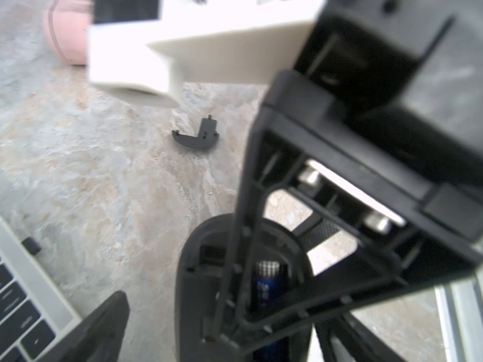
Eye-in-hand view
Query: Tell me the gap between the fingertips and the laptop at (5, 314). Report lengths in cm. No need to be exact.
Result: roughly 17 cm
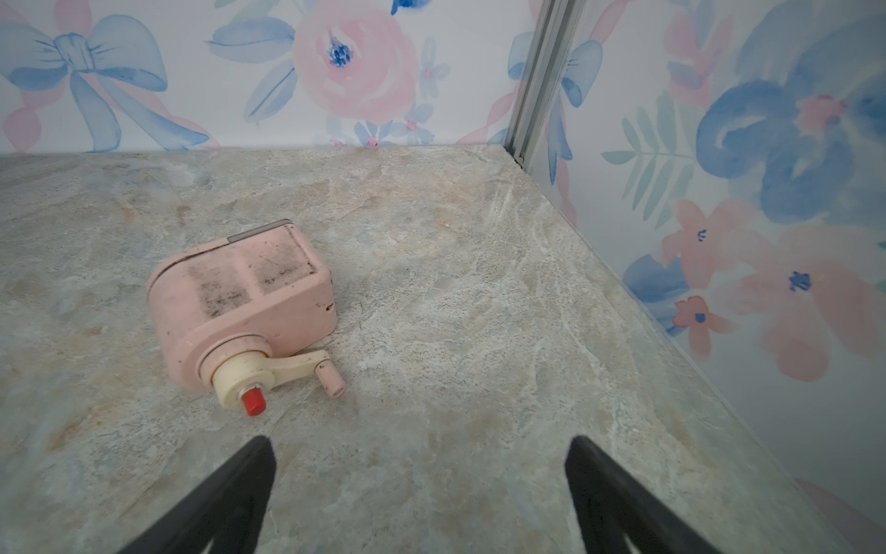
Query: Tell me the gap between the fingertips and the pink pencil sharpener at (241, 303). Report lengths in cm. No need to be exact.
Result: roughly 12 cm
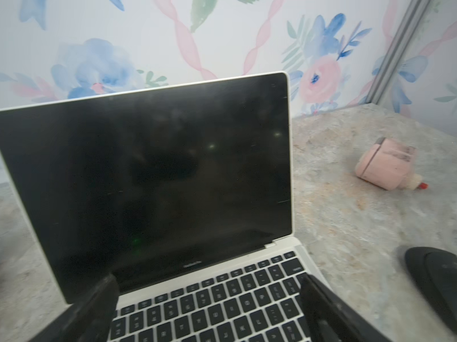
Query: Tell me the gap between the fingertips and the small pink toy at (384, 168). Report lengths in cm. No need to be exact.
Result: roughly 38 cm
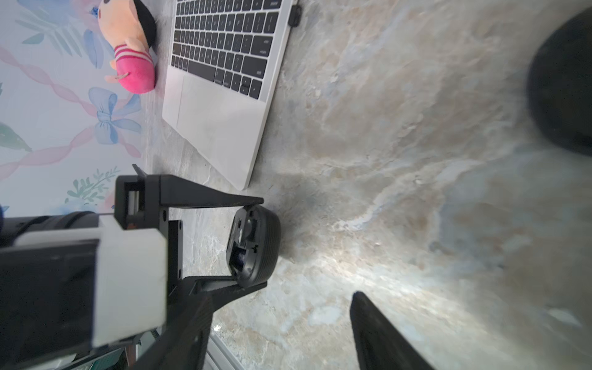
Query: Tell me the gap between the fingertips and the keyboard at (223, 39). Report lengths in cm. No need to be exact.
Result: roughly 28 cm
